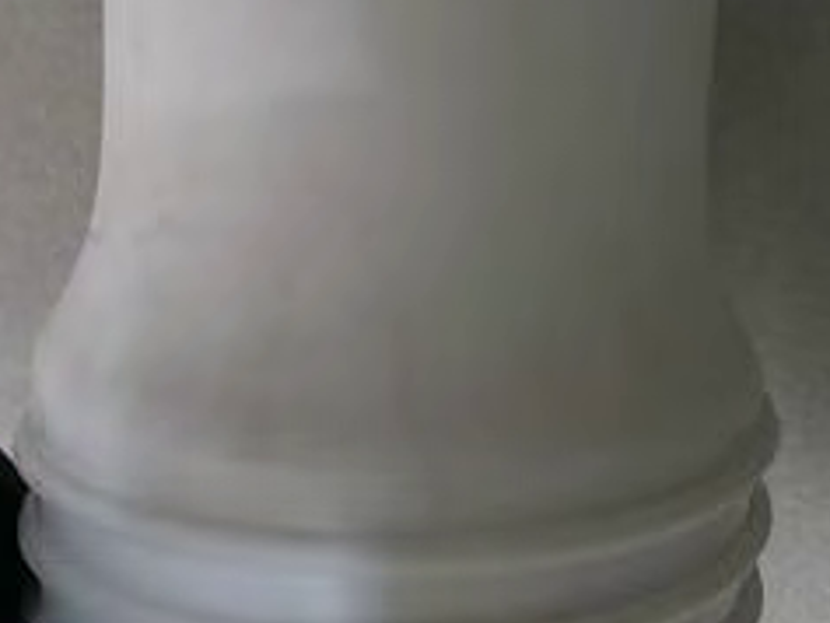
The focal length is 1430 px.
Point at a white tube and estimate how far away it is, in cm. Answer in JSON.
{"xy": [393, 442], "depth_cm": 7.0}
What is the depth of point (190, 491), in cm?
7.3
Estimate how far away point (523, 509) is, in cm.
7.0
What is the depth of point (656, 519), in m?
0.074
